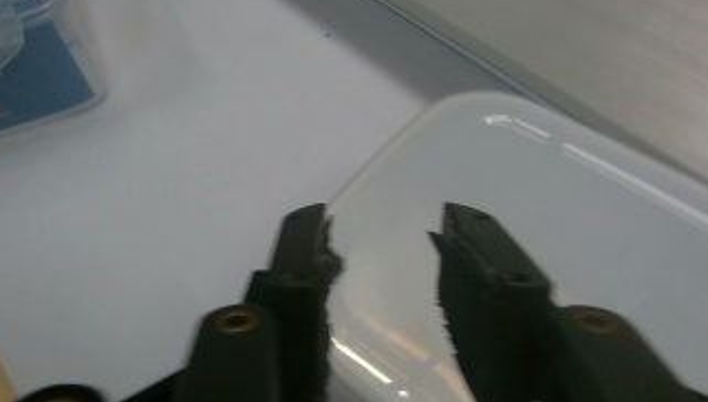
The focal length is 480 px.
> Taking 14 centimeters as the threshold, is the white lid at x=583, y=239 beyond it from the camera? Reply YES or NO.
YES
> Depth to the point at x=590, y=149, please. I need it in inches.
9.3 inches.
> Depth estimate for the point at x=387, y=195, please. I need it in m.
Maybe 0.219 meters.
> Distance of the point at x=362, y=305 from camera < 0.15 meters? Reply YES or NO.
NO
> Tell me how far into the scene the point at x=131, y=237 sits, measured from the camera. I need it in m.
About 0.206 meters.
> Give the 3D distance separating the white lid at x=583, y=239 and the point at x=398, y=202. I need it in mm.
Just about 82 millimeters.
